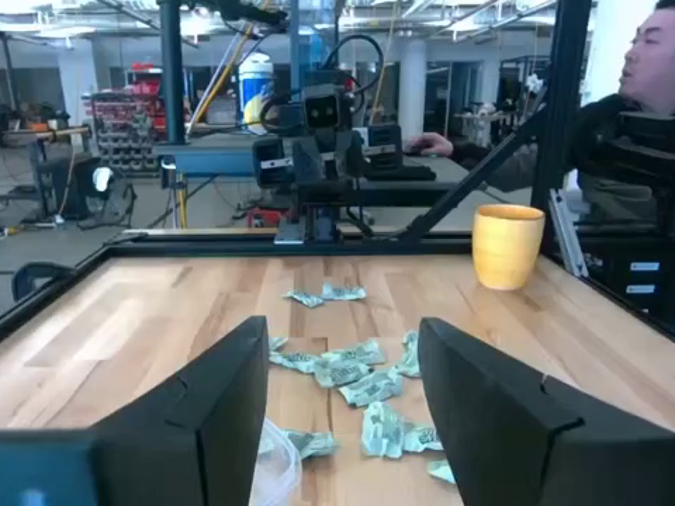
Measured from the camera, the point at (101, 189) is 302.0 cm away.
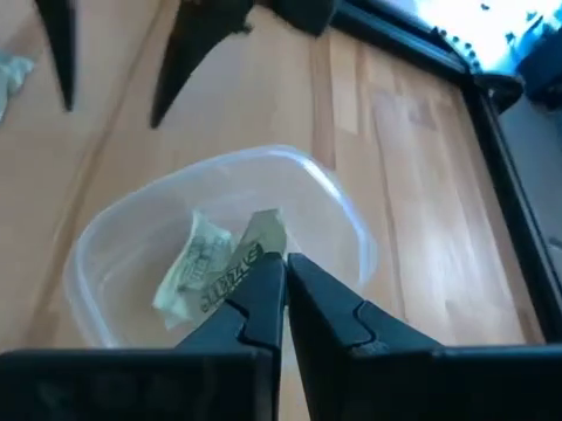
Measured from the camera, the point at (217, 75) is 29.5 cm away.
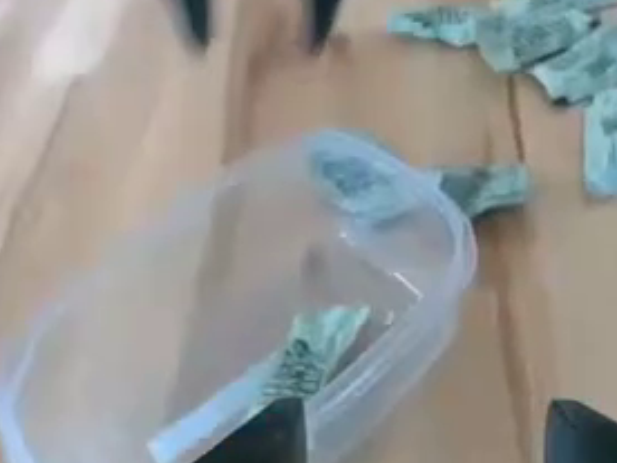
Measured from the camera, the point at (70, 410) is 26.2 cm away.
